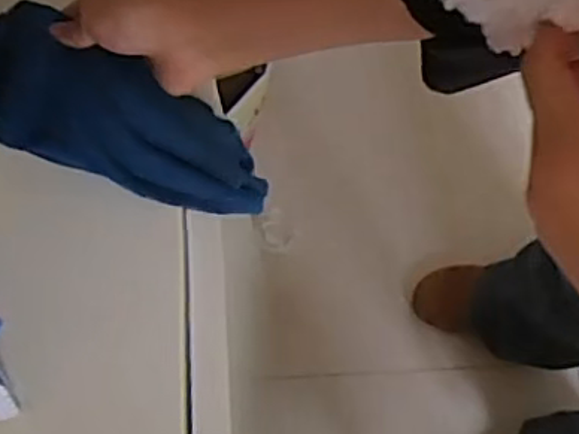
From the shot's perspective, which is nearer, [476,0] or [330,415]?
[476,0]

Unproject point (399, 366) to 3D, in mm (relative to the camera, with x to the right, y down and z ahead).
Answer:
(162, 221, 1242)

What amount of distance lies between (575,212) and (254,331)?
3.323ft

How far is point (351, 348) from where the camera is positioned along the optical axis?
1260 millimetres

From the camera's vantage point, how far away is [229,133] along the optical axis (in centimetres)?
53.5

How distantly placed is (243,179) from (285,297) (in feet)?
2.47

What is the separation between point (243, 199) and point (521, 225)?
86.5 cm

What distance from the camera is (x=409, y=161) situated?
1.32 metres

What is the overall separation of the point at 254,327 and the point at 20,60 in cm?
81.7

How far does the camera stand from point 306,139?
4.264ft

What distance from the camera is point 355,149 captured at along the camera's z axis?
51.78 inches

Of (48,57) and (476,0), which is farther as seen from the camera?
(48,57)

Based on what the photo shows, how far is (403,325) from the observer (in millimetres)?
1276

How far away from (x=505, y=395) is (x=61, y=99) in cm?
92.3

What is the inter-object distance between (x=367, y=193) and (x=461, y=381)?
0.32 metres

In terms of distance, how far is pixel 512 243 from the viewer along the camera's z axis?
1313 mm

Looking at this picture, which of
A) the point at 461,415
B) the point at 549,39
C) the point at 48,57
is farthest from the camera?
the point at 461,415

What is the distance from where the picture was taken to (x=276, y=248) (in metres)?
1.29

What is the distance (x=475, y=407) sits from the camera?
3.989ft

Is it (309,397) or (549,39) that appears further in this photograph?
(309,397)

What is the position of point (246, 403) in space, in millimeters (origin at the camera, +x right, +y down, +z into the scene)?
(-62, 273, 1232)

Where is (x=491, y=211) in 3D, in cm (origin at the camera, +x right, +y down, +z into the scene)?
(32.1, -0.9, 132.6)

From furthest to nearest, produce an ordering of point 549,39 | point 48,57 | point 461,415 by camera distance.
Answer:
point 461,415
point 48,57
point 549,39
